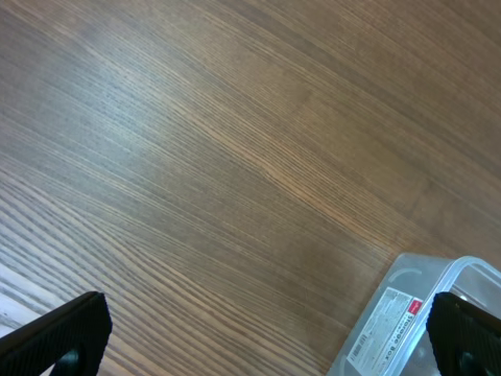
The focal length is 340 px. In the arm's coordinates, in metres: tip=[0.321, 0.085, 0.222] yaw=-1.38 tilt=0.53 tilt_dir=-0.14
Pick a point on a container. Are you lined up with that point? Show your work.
Container: pixel (386, 349)
Spot straight below the gripper: (225, 234)
Offset right in the picture ≈ 0.127 m
Offset up in the picture ≈ -0.088 m
Picture right, in the arm's axes = (cos(yaw), sin(yaw)) = (cos(-1.38), sin(-1.38)) = (0.190, -0.982)
Picture up, in the arm's axes = (-sin(yaw), cos(yaw)) = (0.982, 0.190)
Move = offset right × picture right + offset up × picture up = 0.127 × (0.190, -0.982) + (-0.088) × (0.982, 0.190) = (-0.062, -0.141) m
Goal = tip + move = (0.321, 0.085) + (-0.062, -0.141) = (0.259, -0.056) m
Length of the move = √((-0.062)² + (-0.141)²) = 0.154 m
Lined up (within 0.02 m)? 0.154 ≥ 0.02, so no
